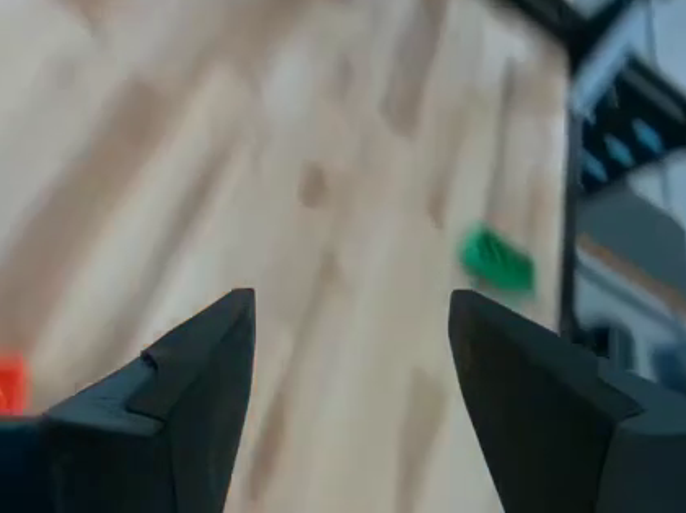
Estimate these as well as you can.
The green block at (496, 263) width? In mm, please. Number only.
36
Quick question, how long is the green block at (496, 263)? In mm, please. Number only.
67
